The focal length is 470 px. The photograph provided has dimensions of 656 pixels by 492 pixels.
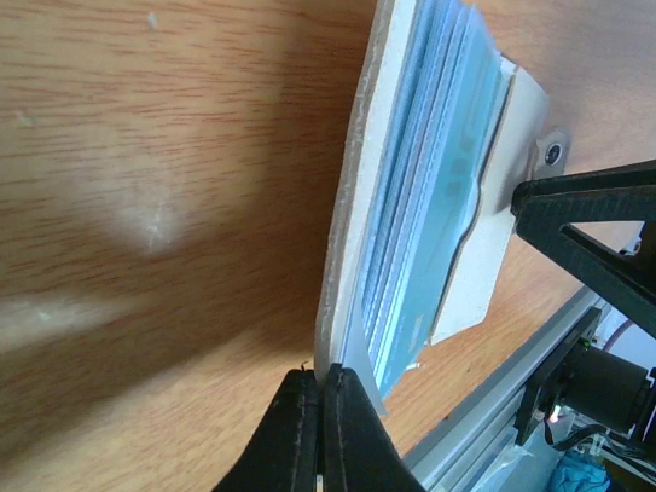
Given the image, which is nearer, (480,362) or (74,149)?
(74,149)

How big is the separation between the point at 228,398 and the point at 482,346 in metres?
0.182

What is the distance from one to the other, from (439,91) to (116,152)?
7.8 centimetres

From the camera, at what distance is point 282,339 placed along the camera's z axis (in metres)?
0.122

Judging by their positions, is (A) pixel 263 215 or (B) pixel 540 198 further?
(B) pixel 540 198

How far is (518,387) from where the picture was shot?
1.196 feet

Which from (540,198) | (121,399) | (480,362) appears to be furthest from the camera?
(480,362)

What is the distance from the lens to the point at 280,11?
0.086m

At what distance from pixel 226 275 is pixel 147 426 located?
3.5 cm

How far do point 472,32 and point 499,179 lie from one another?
69mm

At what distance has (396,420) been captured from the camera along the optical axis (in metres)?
0.203

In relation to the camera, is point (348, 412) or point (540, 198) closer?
point (348, 412)

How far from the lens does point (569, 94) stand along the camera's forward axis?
228mm

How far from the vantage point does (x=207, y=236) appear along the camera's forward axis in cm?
9.2

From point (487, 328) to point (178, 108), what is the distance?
0.221 meters

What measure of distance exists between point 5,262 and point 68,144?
0.019 metres

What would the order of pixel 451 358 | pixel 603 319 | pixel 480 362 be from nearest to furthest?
pixel 451 358 < pixel 480 362 < pixel 603 319

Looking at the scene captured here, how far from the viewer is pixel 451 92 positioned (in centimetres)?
12.0

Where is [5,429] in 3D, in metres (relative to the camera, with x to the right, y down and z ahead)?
(-0.052, 0.030, 0.075)

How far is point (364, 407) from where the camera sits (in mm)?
76

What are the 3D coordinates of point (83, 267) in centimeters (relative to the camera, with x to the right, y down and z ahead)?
(-4.0, 0.4, 7.6)

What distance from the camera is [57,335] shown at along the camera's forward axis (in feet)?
0.250

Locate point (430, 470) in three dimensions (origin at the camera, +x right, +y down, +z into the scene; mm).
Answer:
(57, 125, 268)
